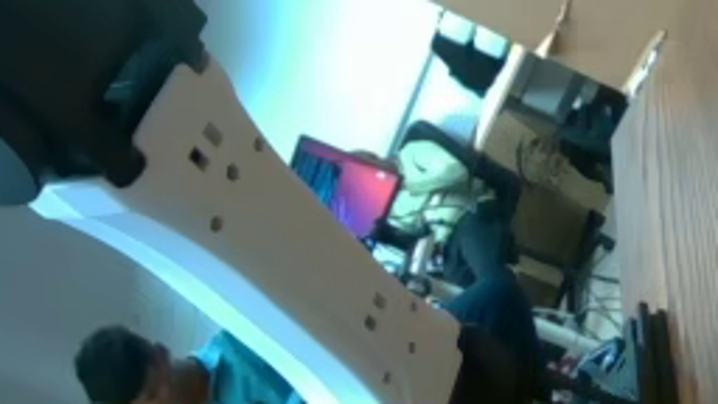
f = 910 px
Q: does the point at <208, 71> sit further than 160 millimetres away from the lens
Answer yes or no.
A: Yes.
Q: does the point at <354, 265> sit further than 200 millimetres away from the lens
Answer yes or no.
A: Yes.
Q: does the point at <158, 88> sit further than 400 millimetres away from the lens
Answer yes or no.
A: No.
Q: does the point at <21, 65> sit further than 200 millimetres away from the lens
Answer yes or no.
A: Yes.
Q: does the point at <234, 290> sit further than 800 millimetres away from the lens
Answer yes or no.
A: No.
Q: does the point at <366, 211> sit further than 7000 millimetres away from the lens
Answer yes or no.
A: No.
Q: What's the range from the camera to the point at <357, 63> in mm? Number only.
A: 3759
